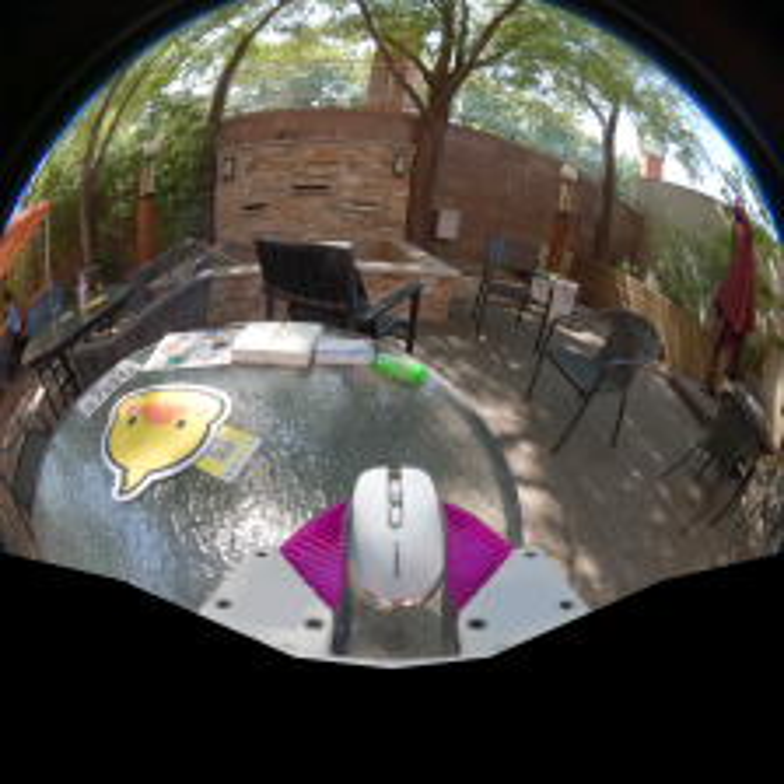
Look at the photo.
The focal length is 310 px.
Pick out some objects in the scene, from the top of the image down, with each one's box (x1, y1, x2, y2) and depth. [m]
- black chair: [472, 234, 546, 340]; 2.426 m
- black chair: [256, 238, 420, 354]; 0.990 m
- black chair: [126, 238, 210, 318]; 1.882 m
- black chair: [525, 308, 662, 455]; 1.322 m
- white box: [231, 322, 284, 364]; 0.502 m
- white box: [262, 322, 322, 368]; 0.523 m
- green bottle: [371, 354, 427, 382]; 0.525 m
- yellow chick hand fan: [102, 385, 231, 500]; 0.339 m
- yellow card: [196, 427, 259, 483]; 0.340 m

